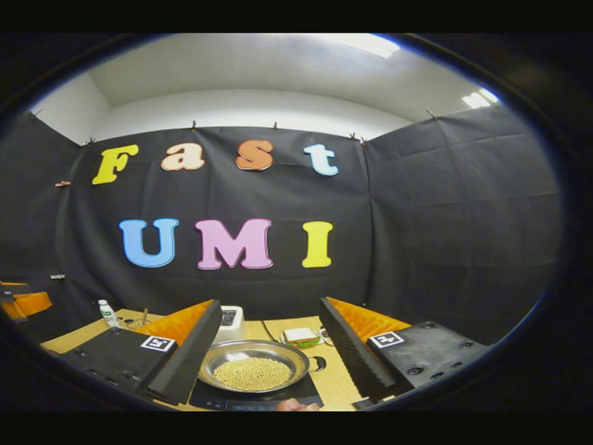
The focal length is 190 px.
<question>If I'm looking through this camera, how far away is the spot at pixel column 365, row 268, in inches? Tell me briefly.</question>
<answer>The spot at pixel column 365, row 268 appears at a camera distance of 38.7 in.</answer>
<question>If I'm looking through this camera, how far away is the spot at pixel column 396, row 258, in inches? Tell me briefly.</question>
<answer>The spot at pixel column 396, row 258 appears at a camera distance of 33.6 in.</answer>
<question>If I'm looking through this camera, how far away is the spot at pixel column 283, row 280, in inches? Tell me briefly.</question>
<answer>The spot at pixel column 283, row 280 appears at a camera distance of 33.2 in.</answer>
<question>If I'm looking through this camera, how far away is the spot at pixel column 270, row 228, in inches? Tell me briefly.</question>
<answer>The spot at pixel column 270, row 228 appears at a camera distance of 33.5 in.</answer>
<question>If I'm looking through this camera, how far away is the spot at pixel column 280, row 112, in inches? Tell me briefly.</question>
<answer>The spot at pixel column 280, row 112 appears at a camera distance of 38.4 in.</answer>
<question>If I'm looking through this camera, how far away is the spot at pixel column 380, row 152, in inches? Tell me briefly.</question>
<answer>The spot at pixel column 380, row 152 appears at a camera distance of 37.3 in.</answer>
